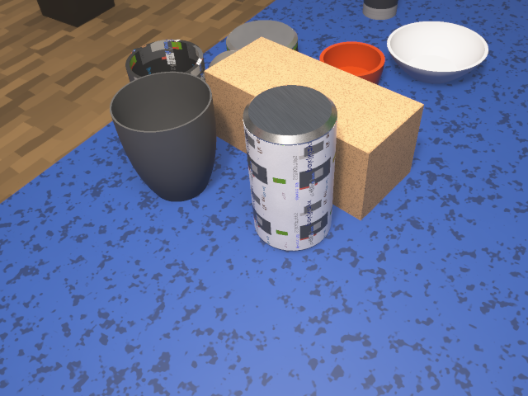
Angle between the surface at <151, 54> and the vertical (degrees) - 0°
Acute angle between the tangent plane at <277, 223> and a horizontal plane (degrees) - 90°
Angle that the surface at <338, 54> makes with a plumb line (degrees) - 7°
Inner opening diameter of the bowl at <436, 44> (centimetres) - 10 centimetres
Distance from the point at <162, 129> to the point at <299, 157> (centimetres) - 19 centimetres
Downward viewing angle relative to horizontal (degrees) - 46°
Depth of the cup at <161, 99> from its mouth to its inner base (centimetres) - 9 centimetres
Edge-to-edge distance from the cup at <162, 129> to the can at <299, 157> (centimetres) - 4 centimetres
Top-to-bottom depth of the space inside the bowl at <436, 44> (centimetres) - 3 centimetres
